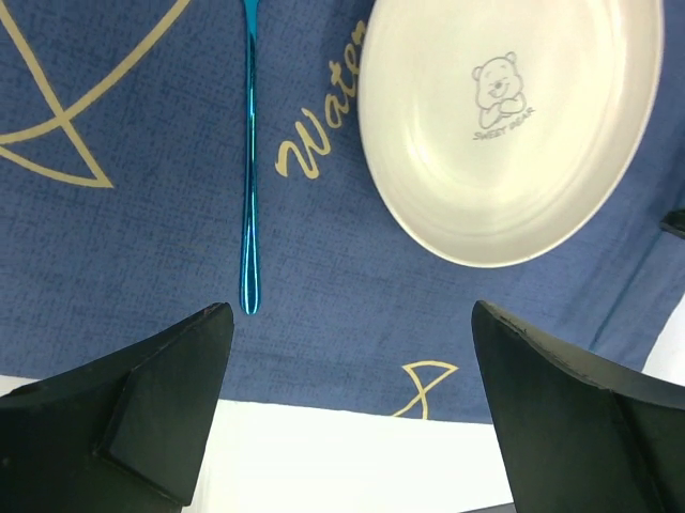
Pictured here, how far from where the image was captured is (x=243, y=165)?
20.8 cm

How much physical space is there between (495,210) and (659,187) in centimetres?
16.2

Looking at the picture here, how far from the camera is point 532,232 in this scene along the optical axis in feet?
0.899

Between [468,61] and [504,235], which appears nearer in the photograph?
[468,61]

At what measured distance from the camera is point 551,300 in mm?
325

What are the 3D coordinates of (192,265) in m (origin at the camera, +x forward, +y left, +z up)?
(0.215, 0.080, -0.004)

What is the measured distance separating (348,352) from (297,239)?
8.7cm

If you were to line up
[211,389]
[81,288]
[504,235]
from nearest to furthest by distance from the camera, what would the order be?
[211,389] < [81,288] < [504,235]

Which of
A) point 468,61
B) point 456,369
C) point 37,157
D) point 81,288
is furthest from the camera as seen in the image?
point 456,369

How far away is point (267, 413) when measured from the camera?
267 mm

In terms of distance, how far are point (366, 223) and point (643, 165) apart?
22.6 cm

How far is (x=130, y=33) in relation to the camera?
17.2cm

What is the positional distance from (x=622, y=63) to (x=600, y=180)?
0.234 ft

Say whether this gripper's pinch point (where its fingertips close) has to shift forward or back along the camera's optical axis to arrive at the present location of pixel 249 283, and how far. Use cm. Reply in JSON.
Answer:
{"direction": "forward", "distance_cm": 8.1}

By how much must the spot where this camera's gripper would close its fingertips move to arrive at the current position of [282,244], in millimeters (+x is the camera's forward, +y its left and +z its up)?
(79, 37, 26)

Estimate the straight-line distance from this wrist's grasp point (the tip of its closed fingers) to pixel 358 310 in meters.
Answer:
0.113

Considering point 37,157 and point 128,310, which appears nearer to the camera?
point 37,157

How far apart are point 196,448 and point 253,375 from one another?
13.6 centimetres

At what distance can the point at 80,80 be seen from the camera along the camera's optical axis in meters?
0.172

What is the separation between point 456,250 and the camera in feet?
0.813

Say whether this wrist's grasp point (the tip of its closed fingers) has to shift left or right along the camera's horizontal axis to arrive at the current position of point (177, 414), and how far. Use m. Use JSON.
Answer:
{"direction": "left", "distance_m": 0.043}

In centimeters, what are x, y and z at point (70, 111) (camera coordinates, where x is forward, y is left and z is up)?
(17.4, 11.7, 6.1)

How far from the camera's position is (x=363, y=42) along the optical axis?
0.186 metres

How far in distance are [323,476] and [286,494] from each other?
29 mm

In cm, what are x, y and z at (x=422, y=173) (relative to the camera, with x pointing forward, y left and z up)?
(23.9, -4.2, 4.8)

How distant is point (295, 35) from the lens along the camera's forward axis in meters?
0.196

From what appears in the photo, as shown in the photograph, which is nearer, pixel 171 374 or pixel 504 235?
pixel 171 374
